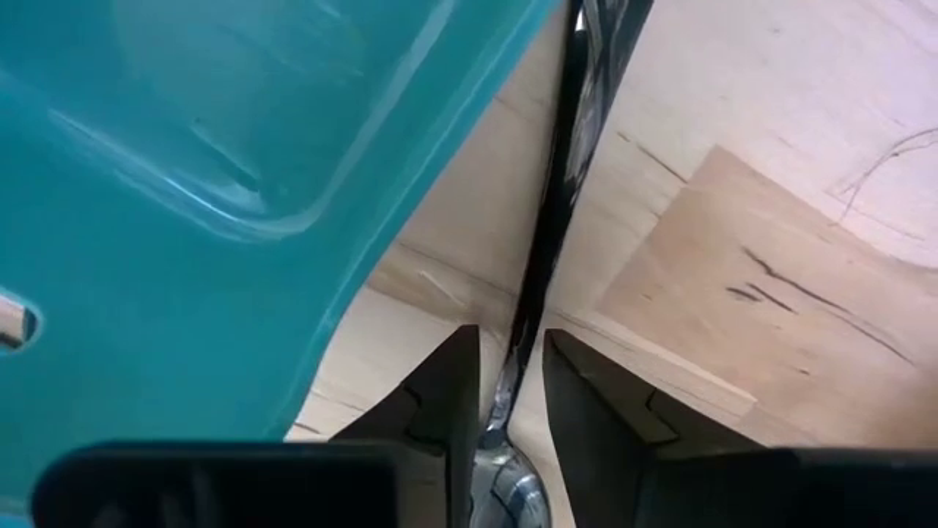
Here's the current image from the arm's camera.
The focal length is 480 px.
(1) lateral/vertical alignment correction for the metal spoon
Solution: Right 0.015 metres; up 0.067 metres
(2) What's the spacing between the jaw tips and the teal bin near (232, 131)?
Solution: 0.075 metres
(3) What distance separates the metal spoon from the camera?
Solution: 0.090 metres
